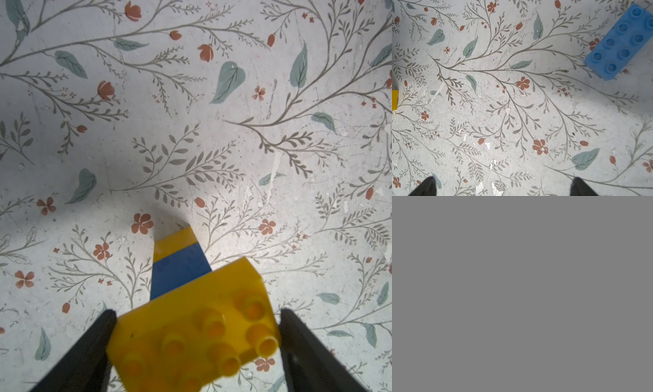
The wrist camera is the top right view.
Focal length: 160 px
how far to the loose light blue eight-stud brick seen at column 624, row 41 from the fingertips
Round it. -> About 16 centimeters.
